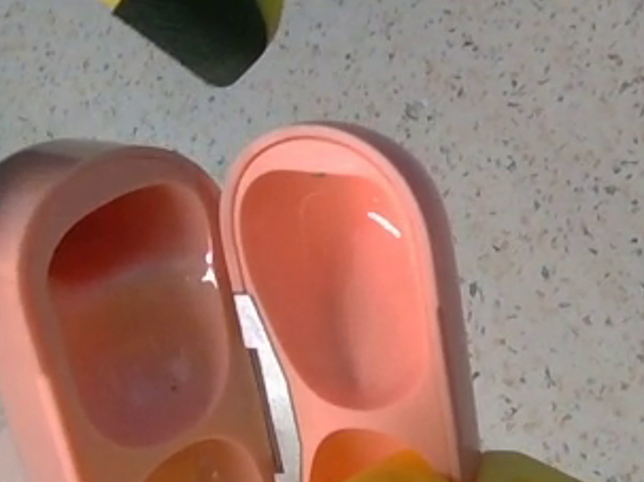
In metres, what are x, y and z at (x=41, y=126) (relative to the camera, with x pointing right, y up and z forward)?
(-0.134, 0.056, 0.426)

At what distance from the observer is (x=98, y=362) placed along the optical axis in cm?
10.3

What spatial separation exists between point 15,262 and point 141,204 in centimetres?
1.6

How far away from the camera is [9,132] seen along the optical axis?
1.441ft

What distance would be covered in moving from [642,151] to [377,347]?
0.199 m

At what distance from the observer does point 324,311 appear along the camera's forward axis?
3.91 inches

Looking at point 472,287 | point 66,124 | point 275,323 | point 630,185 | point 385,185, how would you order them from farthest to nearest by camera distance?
point 66,124 → point 472,287 → point 630,185 → point 275,323 → point 385,185

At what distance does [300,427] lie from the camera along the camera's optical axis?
4.13 inches

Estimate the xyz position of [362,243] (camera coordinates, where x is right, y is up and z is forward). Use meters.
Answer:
(0.005, 0.000, 0.091)

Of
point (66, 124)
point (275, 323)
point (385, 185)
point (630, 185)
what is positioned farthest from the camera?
point (66, 124)

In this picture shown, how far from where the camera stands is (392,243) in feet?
0.288

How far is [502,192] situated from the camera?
0.939ft

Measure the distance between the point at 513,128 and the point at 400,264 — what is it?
0.697 feet

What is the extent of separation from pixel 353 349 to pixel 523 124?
207 millimetres

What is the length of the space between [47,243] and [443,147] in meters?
0.223

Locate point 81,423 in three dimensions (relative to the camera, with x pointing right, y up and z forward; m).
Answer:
(-0.027, -0.020, 0.101)

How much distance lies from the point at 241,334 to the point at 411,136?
0.211 m

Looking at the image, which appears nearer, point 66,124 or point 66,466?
point 66,466

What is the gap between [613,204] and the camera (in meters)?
0.263

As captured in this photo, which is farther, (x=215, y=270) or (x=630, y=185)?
(x=630, y=185)

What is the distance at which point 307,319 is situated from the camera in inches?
3.98

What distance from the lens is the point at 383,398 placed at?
0.092m

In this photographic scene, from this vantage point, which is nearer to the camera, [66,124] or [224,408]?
[224,408]
